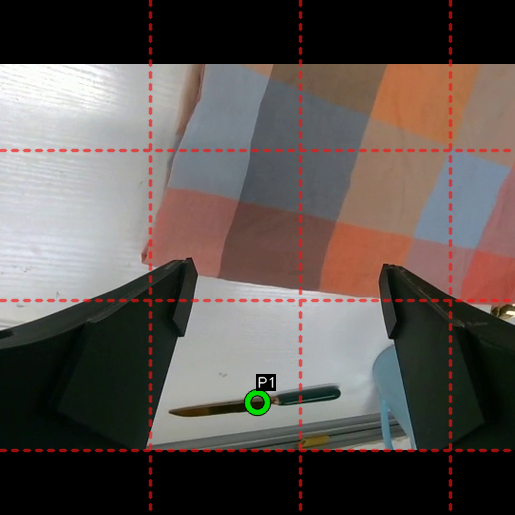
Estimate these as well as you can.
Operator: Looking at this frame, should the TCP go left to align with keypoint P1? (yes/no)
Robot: yes
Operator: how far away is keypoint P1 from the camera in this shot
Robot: The depth is 0.411 meters.
